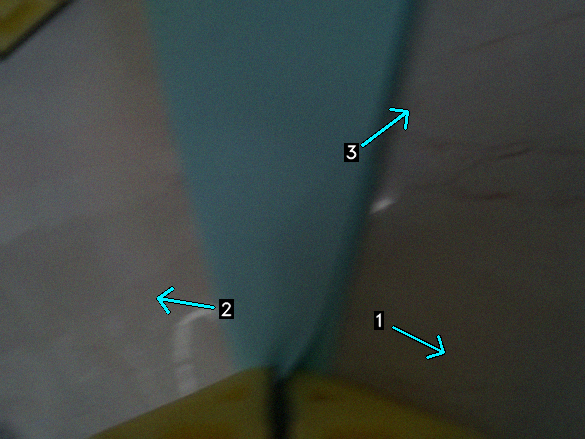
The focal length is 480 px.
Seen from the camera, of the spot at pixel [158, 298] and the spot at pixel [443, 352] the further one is the spot at pixel [158, 298].
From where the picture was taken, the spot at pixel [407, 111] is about 6.1 centimeters away.
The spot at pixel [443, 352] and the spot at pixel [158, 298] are 6.6 centimeters apart.
